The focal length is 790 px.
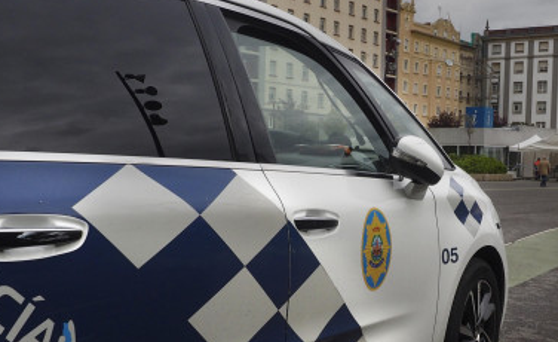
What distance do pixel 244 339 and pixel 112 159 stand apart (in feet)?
2.03

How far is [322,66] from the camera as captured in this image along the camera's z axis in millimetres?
3028

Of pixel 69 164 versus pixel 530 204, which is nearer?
pixel 69 164

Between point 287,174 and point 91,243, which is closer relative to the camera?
point 91,243

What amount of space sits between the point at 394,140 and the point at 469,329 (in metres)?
1.04

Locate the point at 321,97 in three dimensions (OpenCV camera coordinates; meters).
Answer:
(0.16, -0.28, 3.04)

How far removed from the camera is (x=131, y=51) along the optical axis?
6.86 ft

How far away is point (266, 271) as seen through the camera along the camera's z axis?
2214 millimetres

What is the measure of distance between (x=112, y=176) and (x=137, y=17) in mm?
518

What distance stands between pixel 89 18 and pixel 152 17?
0.71ft

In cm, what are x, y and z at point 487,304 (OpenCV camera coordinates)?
(101, 64, 374)

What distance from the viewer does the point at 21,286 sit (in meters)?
1.58

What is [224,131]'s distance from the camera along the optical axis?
2.26 meters

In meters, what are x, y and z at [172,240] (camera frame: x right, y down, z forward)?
(-0.25, 0.17, 1.92)

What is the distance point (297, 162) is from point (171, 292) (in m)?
0.79

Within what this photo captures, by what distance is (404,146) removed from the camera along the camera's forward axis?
116 inches

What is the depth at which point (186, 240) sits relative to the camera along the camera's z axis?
1.96 meters

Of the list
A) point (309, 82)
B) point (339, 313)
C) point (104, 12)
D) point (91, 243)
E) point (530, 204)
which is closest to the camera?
point (91, 243)

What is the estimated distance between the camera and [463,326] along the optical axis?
11.5 ft

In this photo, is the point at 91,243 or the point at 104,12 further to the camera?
the point at 104,12

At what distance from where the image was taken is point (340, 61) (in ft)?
10.3

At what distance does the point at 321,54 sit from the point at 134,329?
1.52 m

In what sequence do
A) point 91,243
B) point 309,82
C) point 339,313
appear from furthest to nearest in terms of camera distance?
point 309,82, point 339,313, point 91,243
